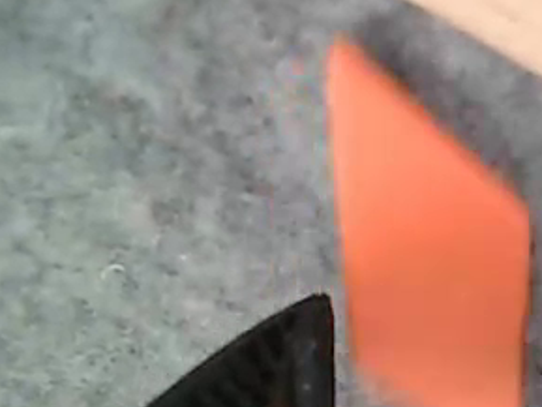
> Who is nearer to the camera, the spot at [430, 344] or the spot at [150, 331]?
The nearer one is the spot at [430, 344].
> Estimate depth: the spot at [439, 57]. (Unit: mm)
109mm or so.
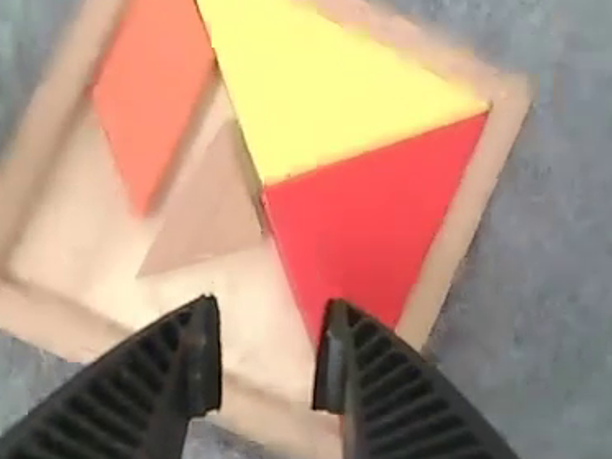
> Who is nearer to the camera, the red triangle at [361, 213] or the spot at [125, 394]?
The nearer one is the spot at [125, 394].
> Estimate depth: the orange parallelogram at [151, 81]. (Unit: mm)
190mm or so.
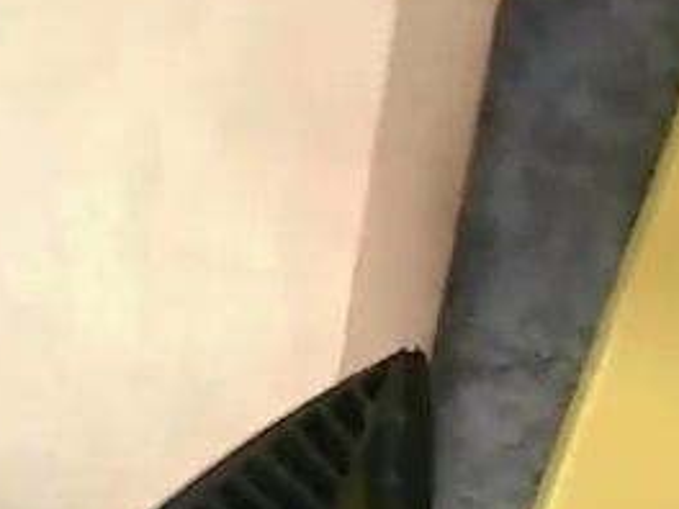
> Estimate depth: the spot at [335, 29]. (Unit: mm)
127mm or so.
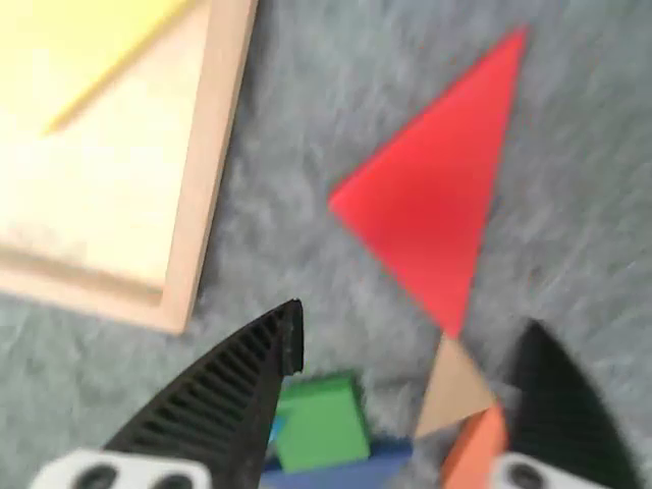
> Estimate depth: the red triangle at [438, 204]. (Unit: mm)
148mm or so.
